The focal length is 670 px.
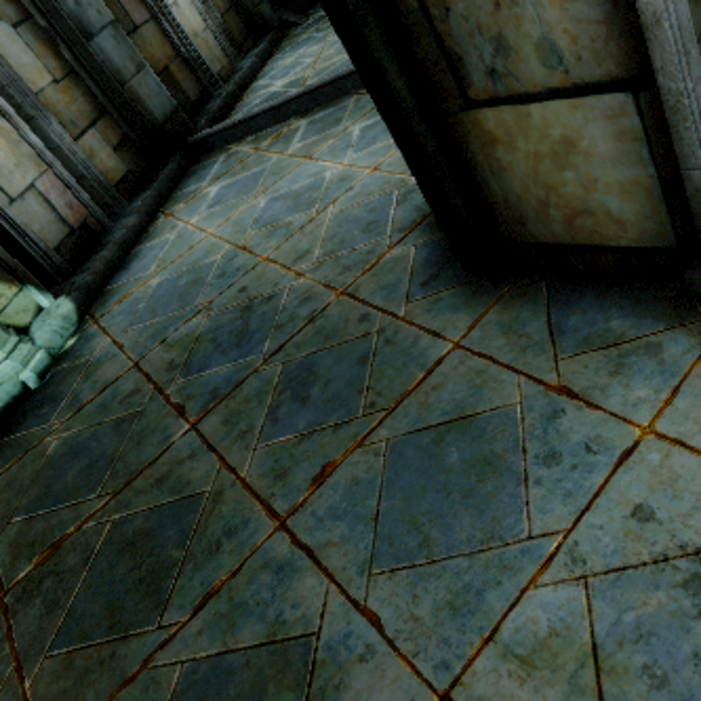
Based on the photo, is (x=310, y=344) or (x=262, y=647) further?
(x=310, y=344)

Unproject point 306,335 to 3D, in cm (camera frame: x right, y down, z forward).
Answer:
(-19, -9, 340)

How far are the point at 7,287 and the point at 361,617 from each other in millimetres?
3780

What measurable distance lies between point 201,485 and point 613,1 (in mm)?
2382

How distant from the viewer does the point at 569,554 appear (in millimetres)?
1877

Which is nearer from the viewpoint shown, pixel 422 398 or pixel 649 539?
pixel 649 539

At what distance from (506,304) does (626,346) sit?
624mm

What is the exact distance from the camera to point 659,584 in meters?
1.68

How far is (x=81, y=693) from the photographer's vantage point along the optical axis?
2538 mm

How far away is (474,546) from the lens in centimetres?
207

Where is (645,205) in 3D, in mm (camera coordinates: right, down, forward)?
(1022, -503, 2154)

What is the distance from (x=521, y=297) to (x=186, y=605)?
1.66 meters

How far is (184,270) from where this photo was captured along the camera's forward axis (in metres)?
4.77

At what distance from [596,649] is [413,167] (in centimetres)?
188

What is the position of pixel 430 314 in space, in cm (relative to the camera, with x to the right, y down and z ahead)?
(37, -17, 299)

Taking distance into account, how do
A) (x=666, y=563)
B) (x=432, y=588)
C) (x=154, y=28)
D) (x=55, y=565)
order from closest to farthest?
(x=666, y=563) < (x=432, y=588) < (x=55, y=565) < (x=154, y=28)

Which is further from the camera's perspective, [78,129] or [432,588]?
[78,129]

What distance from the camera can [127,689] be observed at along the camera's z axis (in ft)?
8.00

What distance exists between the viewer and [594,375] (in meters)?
2.25

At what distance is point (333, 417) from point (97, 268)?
10.2ft

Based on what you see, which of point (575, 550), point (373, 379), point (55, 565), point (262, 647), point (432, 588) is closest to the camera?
point (575, 550)

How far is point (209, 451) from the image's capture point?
3131 millimetres

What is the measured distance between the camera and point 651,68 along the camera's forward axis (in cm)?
176
